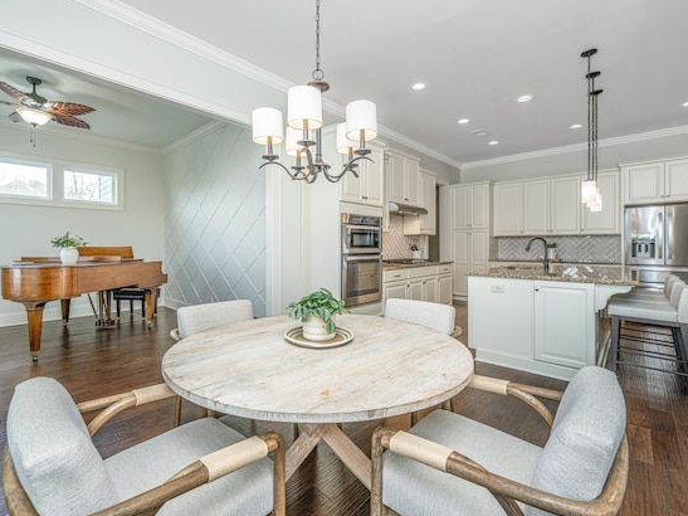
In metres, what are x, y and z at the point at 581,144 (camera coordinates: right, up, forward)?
(4.01, 1.92, 5.87)

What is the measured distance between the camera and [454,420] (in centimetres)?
134

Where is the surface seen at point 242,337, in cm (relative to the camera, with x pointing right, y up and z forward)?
(-48, -37, 157)

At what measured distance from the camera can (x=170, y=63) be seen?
2.74 m

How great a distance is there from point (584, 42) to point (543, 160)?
12.3ft

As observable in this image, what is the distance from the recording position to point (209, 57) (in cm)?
298

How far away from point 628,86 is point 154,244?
23.7 feet

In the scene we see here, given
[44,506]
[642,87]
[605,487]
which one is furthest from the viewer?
[642,87]

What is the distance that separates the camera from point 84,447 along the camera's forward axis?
0.70 meters

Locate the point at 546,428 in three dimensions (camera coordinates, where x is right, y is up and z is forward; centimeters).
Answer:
(125, -106, 212)

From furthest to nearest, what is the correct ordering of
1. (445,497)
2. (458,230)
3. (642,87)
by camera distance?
1. (458,230)
2. (642,87)
3. (445,497)

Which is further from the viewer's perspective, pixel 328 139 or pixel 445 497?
pixel 328 139

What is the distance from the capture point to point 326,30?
274 cm

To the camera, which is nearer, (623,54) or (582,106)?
(623,54)

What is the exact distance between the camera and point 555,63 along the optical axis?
3.29 meters

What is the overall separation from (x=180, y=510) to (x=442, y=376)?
859 mm

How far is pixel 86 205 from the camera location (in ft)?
17.5

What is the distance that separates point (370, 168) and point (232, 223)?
80.9 inches

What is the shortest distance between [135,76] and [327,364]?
2.62 meters

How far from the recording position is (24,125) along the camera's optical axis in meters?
4.73

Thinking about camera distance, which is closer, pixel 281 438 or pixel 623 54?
pixel 281 438

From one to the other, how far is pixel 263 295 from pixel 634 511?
11.6 feet

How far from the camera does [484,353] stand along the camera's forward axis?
10.9 ft
